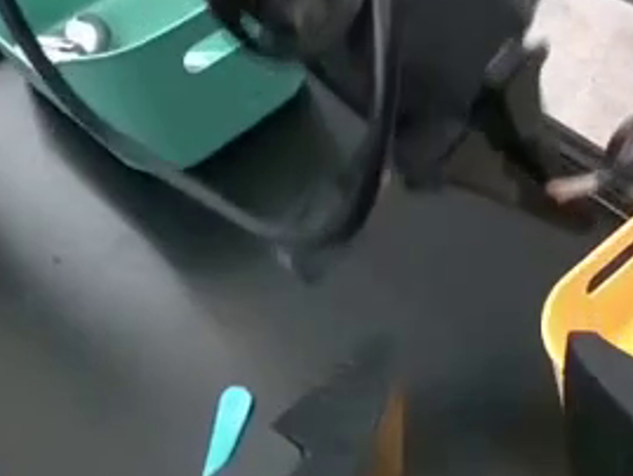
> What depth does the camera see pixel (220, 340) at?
About 45.7 centimeters.
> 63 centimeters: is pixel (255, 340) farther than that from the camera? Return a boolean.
False
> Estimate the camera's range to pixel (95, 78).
About 46.7 centimeters.
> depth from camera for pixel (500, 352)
About 41.4 centimeters.
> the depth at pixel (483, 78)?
About 23.8 centimeters.
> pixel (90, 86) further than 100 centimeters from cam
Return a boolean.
False
